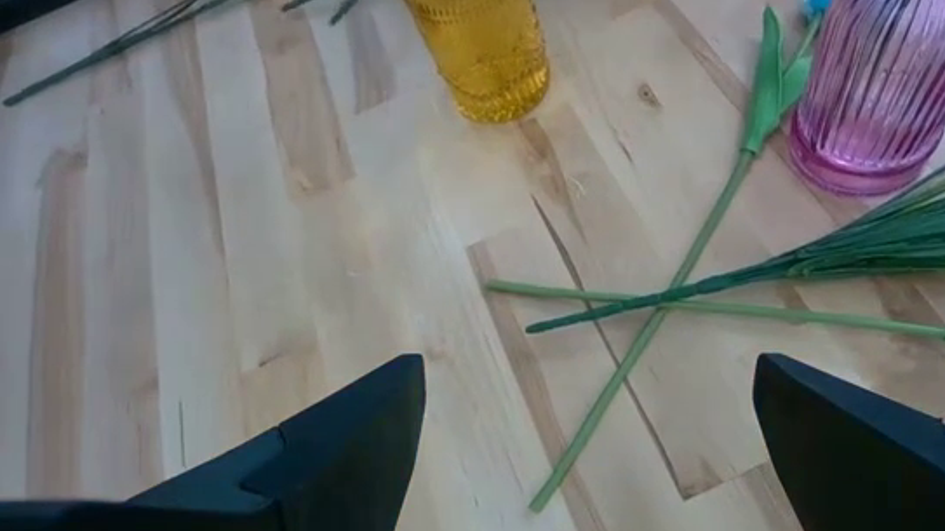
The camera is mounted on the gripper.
1. Which way, up or down in the image, would the yellow vase have to slide to end up at the leaf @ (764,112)?
down
2. Is the leaf sitting left or right of the yellow vase in the photo?
right
3. Will the fingertips stop short of the leaf if the gripper is pushed forward 4.2 in? (Y/N)
Y
4. Would the fingertips undershoot the yellow vase if the gripper advanced 3.4 in? (Y/N)
Y
